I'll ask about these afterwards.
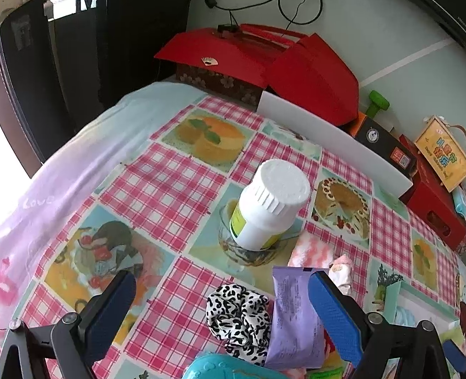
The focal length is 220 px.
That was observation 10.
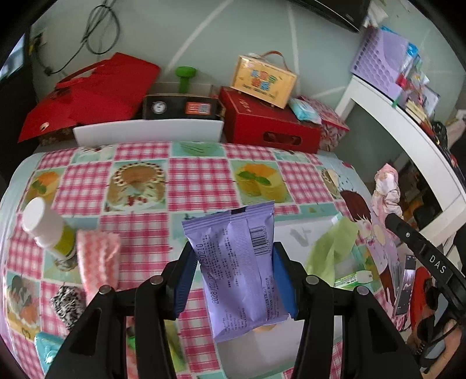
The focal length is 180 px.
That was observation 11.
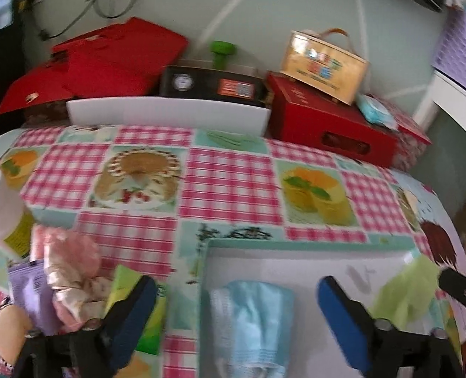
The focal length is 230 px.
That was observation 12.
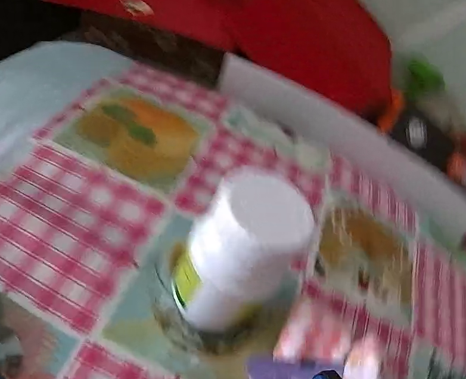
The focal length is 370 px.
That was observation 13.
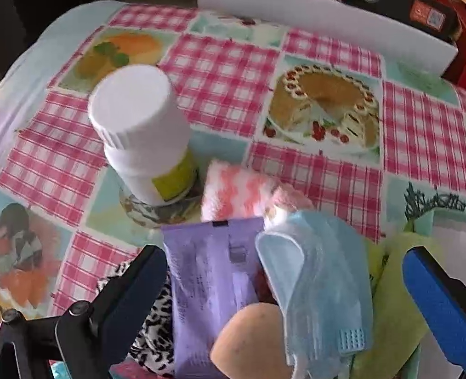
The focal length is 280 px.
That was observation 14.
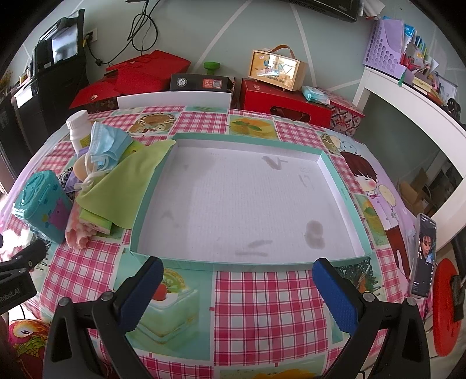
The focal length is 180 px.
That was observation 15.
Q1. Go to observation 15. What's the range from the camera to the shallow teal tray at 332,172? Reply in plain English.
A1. The shallow teal tray at 332,172 appears at a camera distance of 28.3 cm.

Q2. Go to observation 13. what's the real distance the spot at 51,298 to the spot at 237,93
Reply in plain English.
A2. The distance from the spot at 51,298 to the spot at 237,93 is 33.7 cm.

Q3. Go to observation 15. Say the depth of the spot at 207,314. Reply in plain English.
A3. In camera coordinates, the spot at 207,314 has a depth of 14.8 cm.

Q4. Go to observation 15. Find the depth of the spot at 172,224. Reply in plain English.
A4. The spot at 172,224 sits 20.3 cm from the camera.

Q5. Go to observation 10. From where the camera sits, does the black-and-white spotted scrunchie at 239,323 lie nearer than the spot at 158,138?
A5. Yes.

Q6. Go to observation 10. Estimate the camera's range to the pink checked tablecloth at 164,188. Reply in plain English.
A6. The z-distance from the camera to the pink checked tablecloth at 164,188 is 25.3 cm.

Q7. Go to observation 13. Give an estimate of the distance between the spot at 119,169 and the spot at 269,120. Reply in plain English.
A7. Measured in 3D, the distance from the spot at 119,169 to the spot at 269,120 is 18.5 cm.

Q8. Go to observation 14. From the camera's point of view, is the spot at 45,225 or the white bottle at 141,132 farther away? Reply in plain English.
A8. Comparing the white bottle at 141,132 with the spot at 45,225, the object at greater depth is the spot at 45,225.

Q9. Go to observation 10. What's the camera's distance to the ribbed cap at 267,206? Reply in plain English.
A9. From the lens, the ribbed cap at 267,206 is about 17.1 cm away.

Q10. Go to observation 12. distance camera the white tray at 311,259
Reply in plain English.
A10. Along the camera's viewing axis, the white tray at 311,259 is 22.0 cm out.

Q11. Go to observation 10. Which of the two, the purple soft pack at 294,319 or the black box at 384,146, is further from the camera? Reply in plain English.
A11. Of the purple soft pack at 294,319 and the black box at 384,146, the more remote from the camera is the black box.

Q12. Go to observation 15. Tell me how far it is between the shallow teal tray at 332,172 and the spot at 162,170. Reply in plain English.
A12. The estimated distance from the spot at 162,170 to the shallow teal tray at 332,172 is 28.6 cm.

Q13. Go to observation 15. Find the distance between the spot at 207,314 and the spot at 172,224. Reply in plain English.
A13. The spot at 172,224 lies at a distance from the spot at 207,314 of about 10.9 cm.

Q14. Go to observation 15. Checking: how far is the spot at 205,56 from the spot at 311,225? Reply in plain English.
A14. The distance of the spot at 205,56 from the spot at 311,225 is about 78.3 cm.

